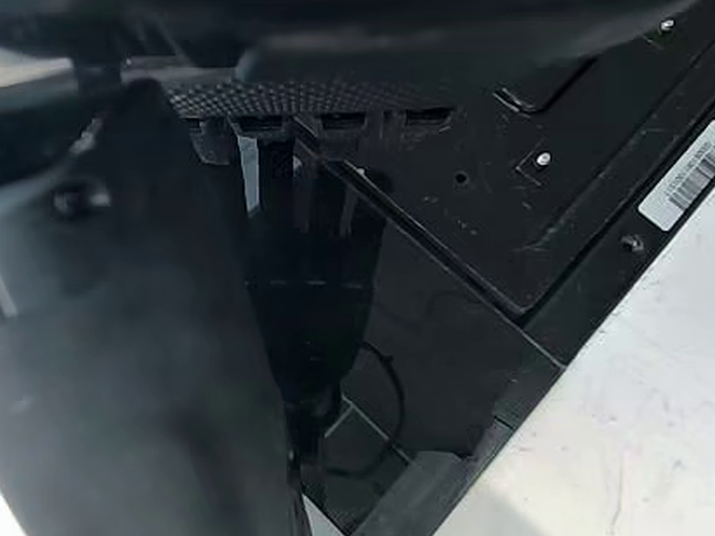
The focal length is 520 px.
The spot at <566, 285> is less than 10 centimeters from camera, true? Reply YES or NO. NO.
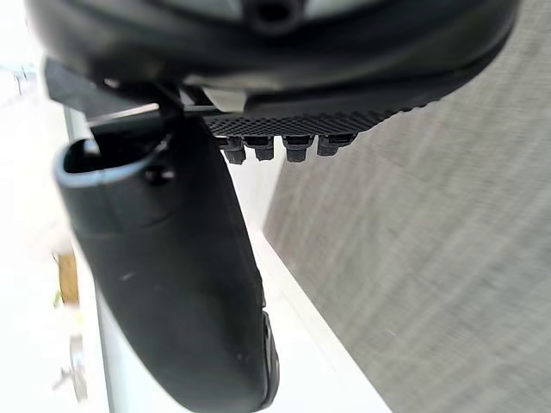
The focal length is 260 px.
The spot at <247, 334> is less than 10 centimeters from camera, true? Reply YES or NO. YES.
